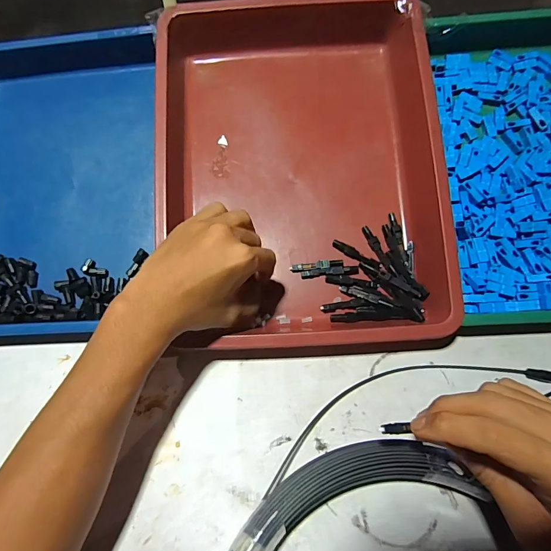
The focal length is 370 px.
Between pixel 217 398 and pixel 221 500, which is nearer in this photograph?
pixel 221 500

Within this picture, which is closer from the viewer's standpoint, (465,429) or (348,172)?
(465,429)

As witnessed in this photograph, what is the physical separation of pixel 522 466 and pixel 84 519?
0.25 m

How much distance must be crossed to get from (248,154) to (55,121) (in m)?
0.22

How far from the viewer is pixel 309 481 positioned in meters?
0.25

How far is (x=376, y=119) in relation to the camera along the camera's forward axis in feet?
1.36

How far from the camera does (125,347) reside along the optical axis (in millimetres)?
243

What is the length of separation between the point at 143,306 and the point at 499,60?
454 millimetres

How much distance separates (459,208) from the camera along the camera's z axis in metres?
0.38

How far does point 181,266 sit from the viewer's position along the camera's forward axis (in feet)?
0.89

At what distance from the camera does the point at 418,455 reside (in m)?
0.26

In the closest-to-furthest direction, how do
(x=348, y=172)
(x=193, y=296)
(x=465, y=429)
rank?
(x=465, y=429) → (x=193, y=296) → (x=348, y=172)

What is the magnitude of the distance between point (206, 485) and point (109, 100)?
0.41 m

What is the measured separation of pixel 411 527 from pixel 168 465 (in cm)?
18.9

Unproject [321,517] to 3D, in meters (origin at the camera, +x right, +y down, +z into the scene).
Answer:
(0.034, 0.180, 0.274)

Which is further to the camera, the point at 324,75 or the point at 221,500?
the point at 324,75

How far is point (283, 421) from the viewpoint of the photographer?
0.31 metres

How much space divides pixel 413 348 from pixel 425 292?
0.05 m

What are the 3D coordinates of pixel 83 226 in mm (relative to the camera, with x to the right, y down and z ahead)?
(-203, -51, 381)

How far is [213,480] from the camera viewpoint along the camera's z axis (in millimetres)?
285

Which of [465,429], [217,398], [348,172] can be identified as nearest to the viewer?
[465,429]

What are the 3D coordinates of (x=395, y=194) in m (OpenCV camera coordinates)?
(0.123, -0.083, 0.394)

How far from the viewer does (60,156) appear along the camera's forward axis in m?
0.40
